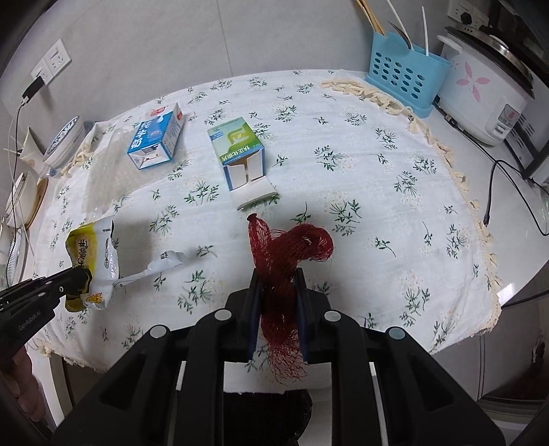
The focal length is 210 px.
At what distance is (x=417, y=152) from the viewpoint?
26.6 cm

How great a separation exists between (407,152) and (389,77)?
0.187m

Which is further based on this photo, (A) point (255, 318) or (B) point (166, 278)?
(B) point (166, 278)

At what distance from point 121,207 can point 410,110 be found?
509 mm

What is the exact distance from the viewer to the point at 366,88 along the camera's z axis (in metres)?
0.323

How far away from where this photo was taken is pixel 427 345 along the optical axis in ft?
0.515

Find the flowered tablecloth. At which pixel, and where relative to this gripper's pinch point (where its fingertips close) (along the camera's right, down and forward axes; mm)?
(377,178), offset (125, -94, 118)

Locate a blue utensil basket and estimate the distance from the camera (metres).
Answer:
(405, 79), 0.275 metres

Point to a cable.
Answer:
(518,190)

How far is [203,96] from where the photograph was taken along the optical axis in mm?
361

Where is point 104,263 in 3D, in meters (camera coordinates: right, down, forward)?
(-0.163, 0.038, 0.145)

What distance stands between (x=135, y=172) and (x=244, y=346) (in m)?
0.337

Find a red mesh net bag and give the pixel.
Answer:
[288, 247]

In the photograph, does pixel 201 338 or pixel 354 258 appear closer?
pixel 201 338

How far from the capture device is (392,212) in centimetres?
22.6

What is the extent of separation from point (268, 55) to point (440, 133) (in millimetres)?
388

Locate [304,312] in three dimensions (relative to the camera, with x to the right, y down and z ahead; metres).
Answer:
(0.010, 0.035, 0.077)

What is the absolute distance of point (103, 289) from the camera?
0.130m

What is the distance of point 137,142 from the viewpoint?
0.244m

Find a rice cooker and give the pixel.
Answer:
[487, 89]

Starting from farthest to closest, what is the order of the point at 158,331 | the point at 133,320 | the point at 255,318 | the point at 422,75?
the point at 422,75 → the point at 133,320 → the point at 255,318 → the point at 158,331

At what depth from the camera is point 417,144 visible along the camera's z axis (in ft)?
0.896
